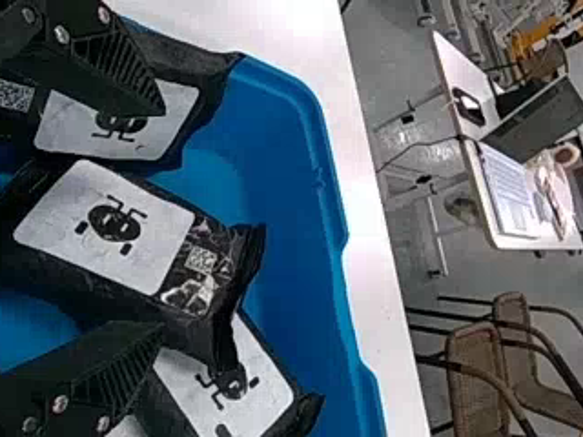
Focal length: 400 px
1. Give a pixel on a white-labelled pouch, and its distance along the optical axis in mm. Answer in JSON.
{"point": [119, 233], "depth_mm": 195}
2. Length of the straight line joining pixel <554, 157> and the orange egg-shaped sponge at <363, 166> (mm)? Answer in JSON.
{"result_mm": null}
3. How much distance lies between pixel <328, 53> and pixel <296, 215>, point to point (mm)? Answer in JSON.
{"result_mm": 276}
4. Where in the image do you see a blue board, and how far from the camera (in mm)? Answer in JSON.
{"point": null, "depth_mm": null}
